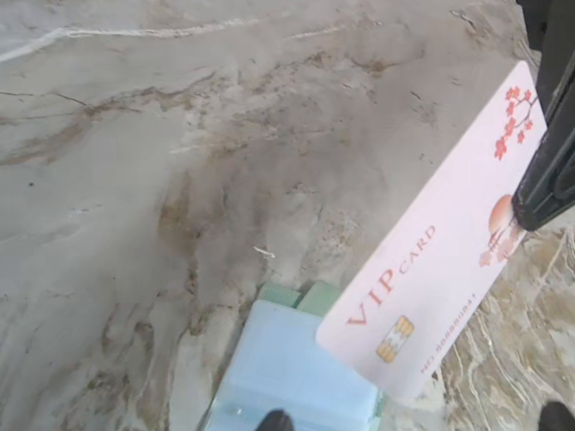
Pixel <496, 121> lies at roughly 125 millimetres from the camera.
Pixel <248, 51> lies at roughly 501 millimetres from the camera.
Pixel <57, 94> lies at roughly 480 millimetres from the camera.
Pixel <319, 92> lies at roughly 474 millimetres from the camera.
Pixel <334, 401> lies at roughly 334 millimetres from the camera.
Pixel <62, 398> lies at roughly 362 millimetres from the camera.
